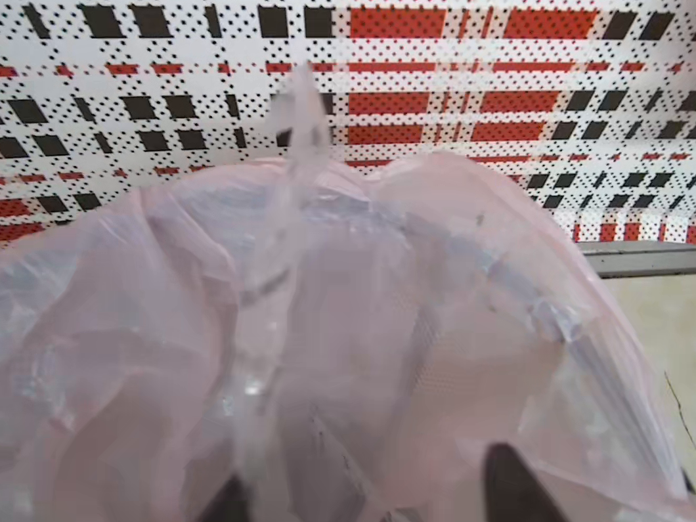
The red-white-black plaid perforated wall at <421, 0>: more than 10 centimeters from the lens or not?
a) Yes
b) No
a
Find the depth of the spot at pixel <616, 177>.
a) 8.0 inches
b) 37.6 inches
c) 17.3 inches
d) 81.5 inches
c
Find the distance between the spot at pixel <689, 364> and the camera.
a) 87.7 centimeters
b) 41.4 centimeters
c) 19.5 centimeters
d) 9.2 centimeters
b
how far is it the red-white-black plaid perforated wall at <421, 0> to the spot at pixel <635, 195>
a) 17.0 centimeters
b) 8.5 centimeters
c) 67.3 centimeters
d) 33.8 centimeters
d
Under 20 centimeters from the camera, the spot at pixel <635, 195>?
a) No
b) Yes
a
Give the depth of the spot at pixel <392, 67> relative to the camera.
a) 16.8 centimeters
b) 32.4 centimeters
b
